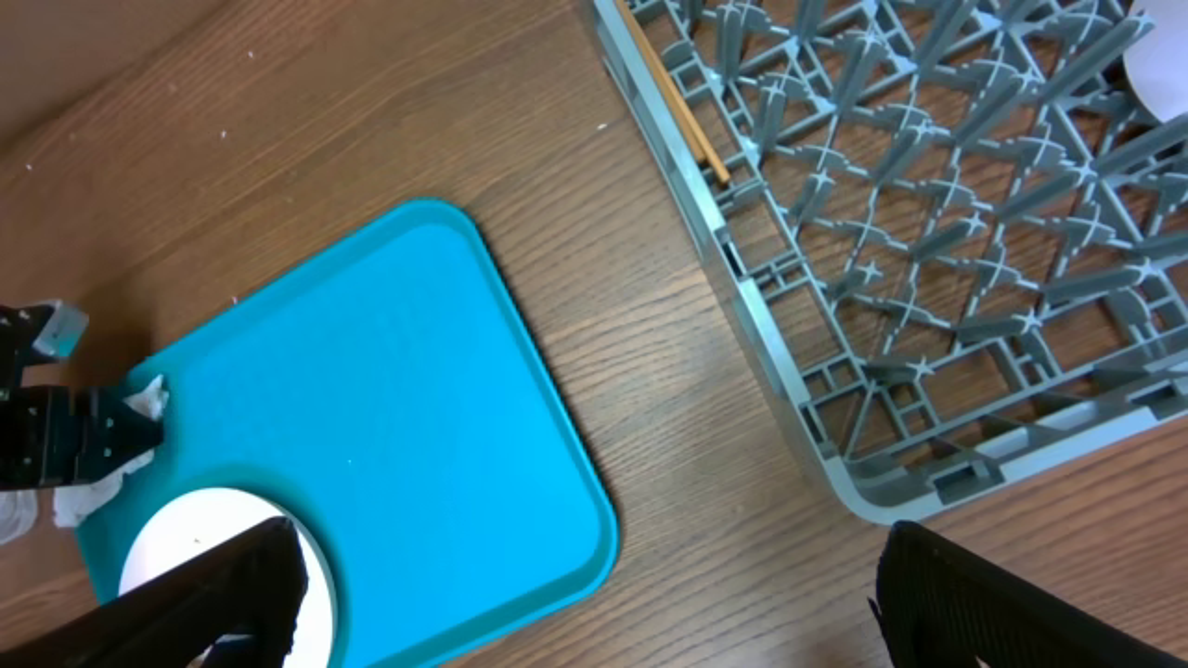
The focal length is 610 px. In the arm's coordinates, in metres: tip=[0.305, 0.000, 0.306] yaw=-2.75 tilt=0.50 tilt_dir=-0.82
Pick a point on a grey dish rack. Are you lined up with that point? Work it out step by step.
Grey dish rack: pixel (962, 333)
Going straight down, the gripper lands at: (679, 402)
Error right in the picture ≈ 0.167 m
Error up in the picture ≈ 0.046 m
Picture right, in the arm's axes = (cos(yaw), sin(yaw)) = (cos(-2.75), sin(-2.75)) = (-0.924, -0.382)
Picture up, in the arm's axes = (-sin(yaw), cos(yaw)) = (0.382, -0.924)
Move = error right × picture right + error up × picture up = 0.167 × (-0.924, -0.382) + 0.046 × (0.382, -0.924) = (-0.137, -0.106) m
Goal = tip + move = (0.305, 0.000) + (-0.137, -0.106) = (0.168, -0.106) m
Distance to move = √((-0.137)² + (-0.106)²) = 0.173 m
Lined up (within 0.02 m)? 0.173 ≥ 0.02, so no
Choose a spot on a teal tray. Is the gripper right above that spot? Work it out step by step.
Teal tray: pixel (364, 405)
Going straight down, the gripper lands at: (679, 402)
Error right in the picture ≈ -0.234 m
Error up in the picture ≈ -0.008 m
Picture right, in the arm's axes = (cos(yaw), sin(yaw)) = (cos(-2.75), sin(-2.75)) = (-0.924, -0.382)
Picture up, in the arm's axes = (-sin(yaw), cos(yaw)) = (0.382, -0.924)
Move = error right × picture right + error up × picture up = -0.234 × (-0.924, -0.382) + (-0.008) × (0.382, -0.924) = (0.213, 0.097) m
Goal = tip + move = (0.305, 0.000) + (0.213, 0.097) = (0.518, 0.097) m
Distance to move = √(0.213² + 0.097²) = 0.234 m
Lined up (within 0.02 m)? 0.234 ≥ 0.02, so no
